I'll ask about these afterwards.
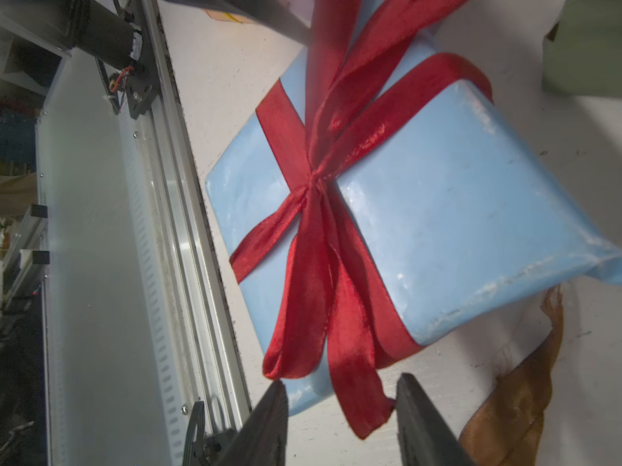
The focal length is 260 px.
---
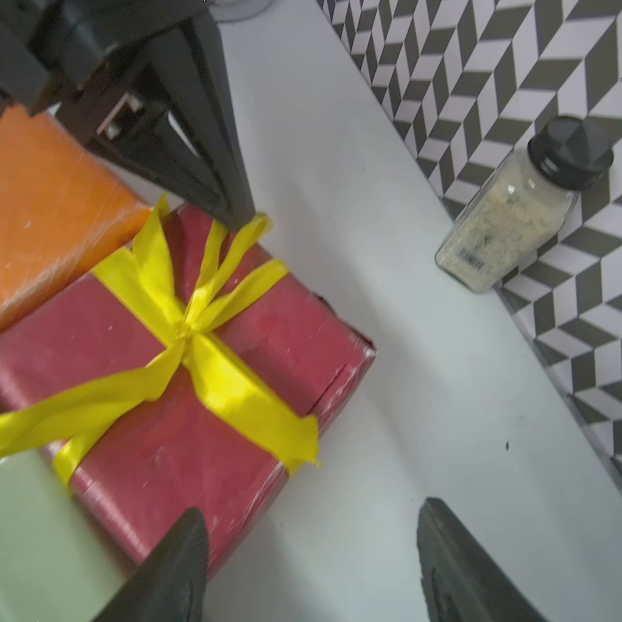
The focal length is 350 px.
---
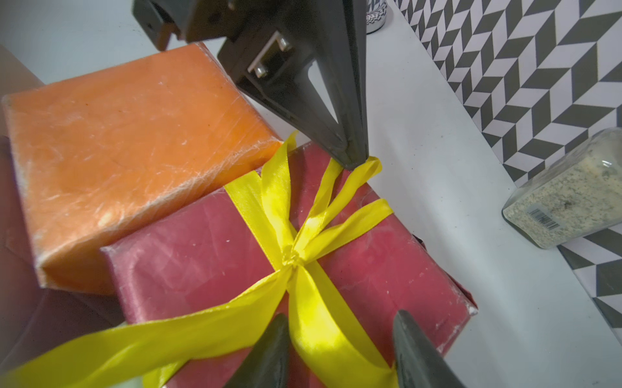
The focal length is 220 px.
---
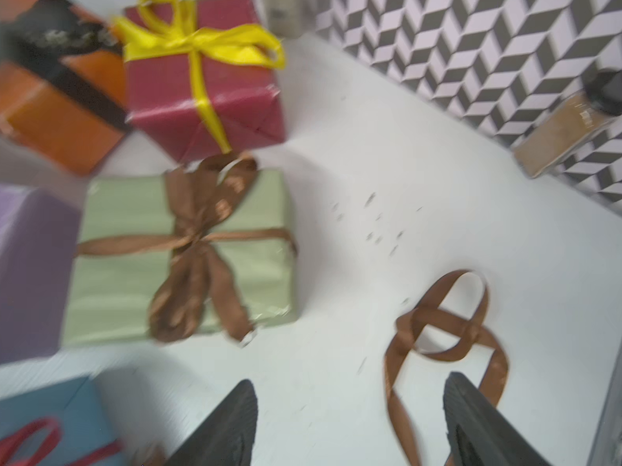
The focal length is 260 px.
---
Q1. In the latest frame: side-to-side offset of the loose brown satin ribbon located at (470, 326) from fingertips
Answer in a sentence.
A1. It's 0.159 metres to the right.

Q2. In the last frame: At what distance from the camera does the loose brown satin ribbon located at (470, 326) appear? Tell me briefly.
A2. 0.297 metres or so.

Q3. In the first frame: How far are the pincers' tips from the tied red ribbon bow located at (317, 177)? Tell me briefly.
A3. 0.077 metres.

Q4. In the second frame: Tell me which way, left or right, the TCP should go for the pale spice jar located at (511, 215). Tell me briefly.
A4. My answer: right.

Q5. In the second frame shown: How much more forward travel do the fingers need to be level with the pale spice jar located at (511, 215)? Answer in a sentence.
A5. The pale spice jar located at (511, 215) is 0.191 metres ahead.

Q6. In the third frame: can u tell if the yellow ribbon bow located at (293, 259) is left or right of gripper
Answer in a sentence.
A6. The answer is left.

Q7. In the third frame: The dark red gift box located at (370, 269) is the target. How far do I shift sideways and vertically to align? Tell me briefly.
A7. 0.025 metres to the right and 0.008 metres up.

